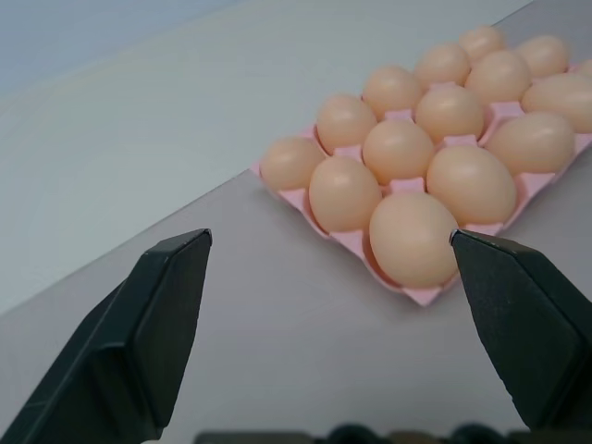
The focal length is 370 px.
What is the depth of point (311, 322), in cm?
18.3
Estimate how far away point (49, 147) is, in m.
0.36
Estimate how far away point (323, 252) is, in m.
0.21
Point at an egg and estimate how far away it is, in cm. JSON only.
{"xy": [412, 226], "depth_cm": 16.6}
